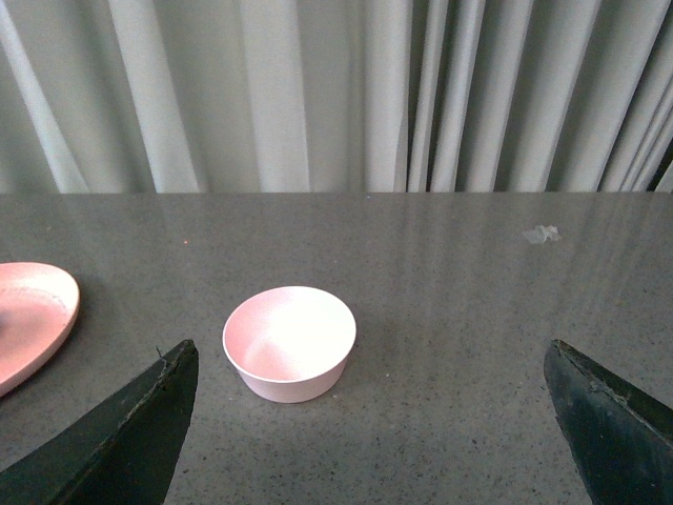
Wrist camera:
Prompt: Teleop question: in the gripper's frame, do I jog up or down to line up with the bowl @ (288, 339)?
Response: Down

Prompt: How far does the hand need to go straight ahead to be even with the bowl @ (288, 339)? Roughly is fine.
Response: 259 mm

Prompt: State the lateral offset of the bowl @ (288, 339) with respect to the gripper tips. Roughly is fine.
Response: Left: 59 mm

